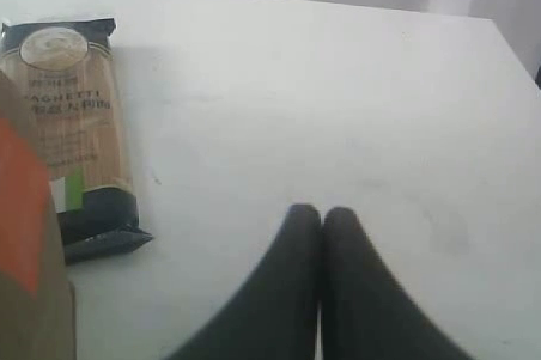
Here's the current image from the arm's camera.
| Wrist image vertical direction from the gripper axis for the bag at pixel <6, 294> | down |
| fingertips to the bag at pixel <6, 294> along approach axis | 2.9 inches |
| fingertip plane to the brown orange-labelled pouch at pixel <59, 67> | 13.6 inches |
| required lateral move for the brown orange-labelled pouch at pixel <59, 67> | left |
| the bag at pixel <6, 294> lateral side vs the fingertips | left |
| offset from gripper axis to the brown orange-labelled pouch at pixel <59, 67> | 8.0 inches left / 2.8 inches down |
